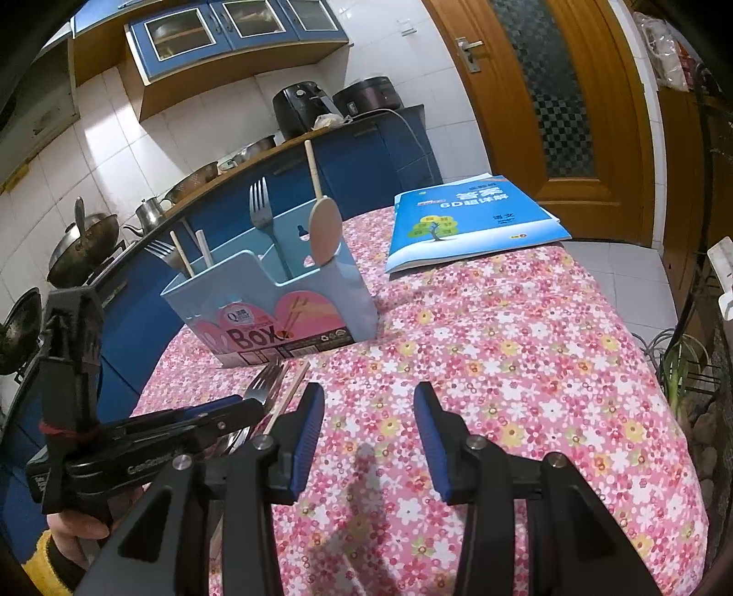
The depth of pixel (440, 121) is 115 cm.
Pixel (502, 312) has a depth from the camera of 19 cm.
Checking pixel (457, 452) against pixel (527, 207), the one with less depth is pixel (457, 452).
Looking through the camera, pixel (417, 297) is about 26 cm away.
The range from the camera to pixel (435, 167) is 131 cm.
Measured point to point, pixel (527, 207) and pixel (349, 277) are 25 cm apart.
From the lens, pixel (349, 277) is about 22 cm away.
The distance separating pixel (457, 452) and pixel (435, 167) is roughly 153 cm.
